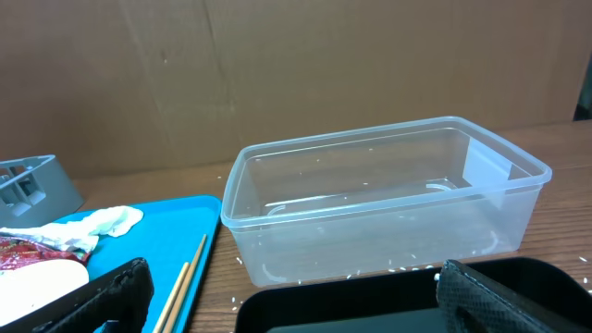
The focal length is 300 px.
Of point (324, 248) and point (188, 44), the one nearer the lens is point (324, 248).
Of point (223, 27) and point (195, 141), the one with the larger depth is point (195, 141).
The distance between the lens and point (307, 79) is 22.3 inches.
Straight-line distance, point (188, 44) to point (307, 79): 9.0 inches.
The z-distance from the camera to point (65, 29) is 21.4 inches.
